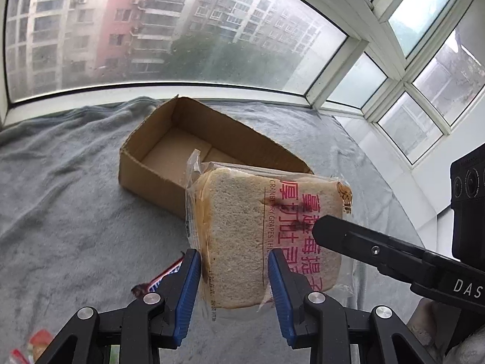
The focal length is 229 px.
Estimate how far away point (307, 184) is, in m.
0.14
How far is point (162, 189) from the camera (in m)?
0.24
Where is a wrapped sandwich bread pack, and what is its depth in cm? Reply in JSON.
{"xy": [270, 231], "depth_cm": 12.4}
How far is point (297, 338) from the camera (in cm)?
6.2
